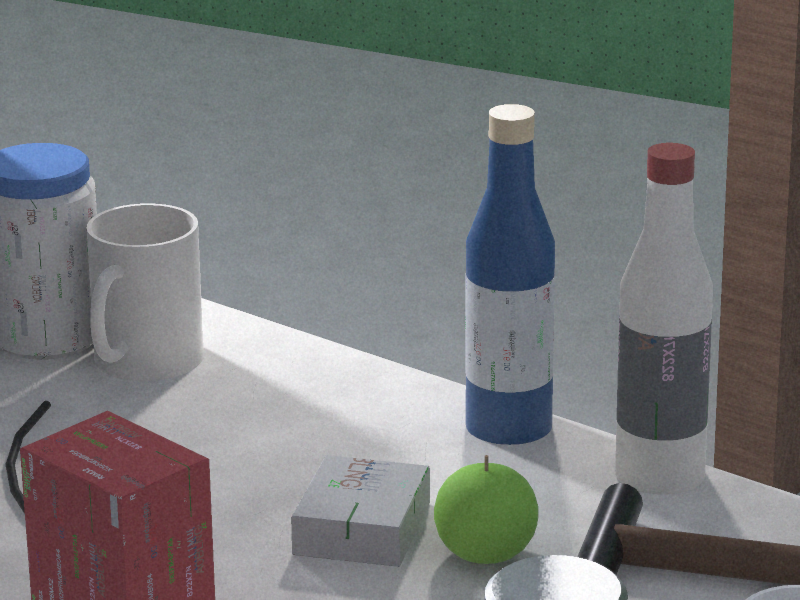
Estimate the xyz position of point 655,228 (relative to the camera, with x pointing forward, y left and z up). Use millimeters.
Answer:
(1739, -163, 46)

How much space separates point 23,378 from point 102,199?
278.1 cm

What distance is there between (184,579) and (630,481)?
39.6 cm

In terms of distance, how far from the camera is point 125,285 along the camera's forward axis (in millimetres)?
1930

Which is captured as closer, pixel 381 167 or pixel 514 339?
pixel 514 339

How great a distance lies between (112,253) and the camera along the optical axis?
1.923 metres

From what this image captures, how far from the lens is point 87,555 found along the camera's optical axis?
1504 mm

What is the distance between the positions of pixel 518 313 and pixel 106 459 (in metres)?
0.408

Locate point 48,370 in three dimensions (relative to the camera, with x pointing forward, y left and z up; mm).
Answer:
(1977, 255, -51)

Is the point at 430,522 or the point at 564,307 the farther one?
the point at 564,307

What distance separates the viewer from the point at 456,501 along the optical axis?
1691mm

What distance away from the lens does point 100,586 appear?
1.504 meters

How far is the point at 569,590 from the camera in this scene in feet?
5.312

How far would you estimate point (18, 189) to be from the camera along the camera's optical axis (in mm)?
1936

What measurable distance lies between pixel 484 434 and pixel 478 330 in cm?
7.7

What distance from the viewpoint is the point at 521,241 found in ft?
5.929

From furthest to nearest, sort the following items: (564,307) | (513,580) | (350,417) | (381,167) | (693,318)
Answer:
(381,167) → (564,307) → (350,417) → (693,318) → (513,580)
